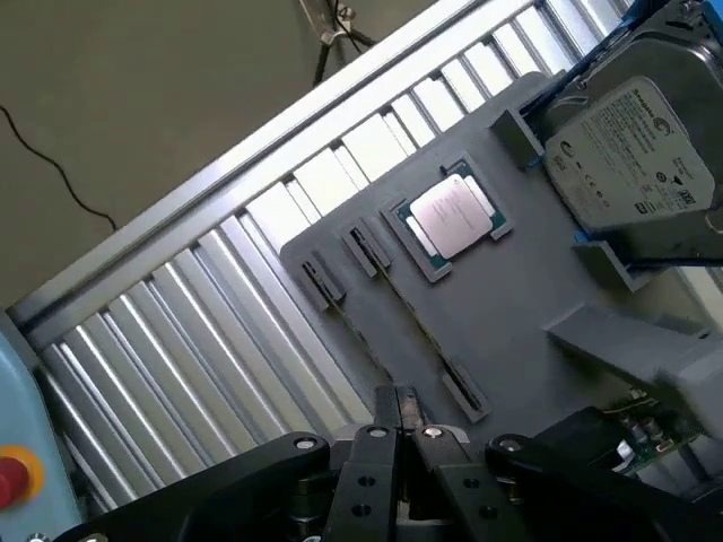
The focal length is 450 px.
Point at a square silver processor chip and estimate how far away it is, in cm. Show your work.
Position in the image: (450, 211)
Edge pixels: (426, 233), (484, 194)
Apparent span = √((484 - 426)² + (233 - 194)²) = 70 px
True span ≈ 4.3 cm
Depth = focal length · true span / apparent span = 450 · 4.3 / 70 = 27.6 cm
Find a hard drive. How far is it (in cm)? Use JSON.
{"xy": [628, 134], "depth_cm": 18.9}
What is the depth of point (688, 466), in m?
0.299
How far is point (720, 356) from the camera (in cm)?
15.1
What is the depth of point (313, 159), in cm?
29.8
